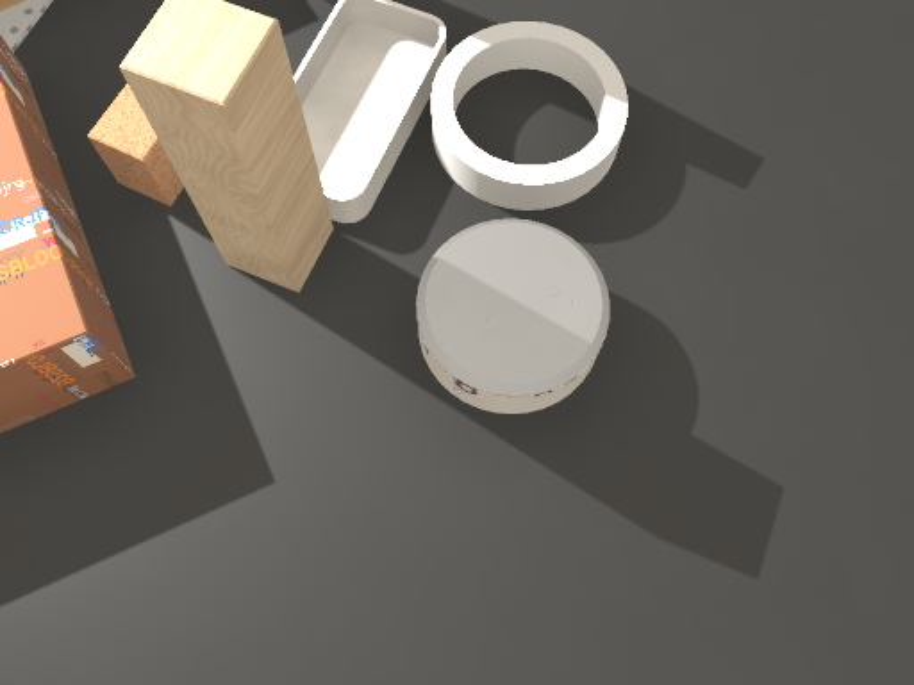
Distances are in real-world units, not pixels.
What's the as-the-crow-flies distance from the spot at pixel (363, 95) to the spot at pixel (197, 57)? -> around 17.5 cm
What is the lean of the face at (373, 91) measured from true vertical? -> around 90 deg
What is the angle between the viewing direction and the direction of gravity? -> around 21 deg
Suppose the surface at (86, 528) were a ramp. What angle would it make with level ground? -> around 0 deg
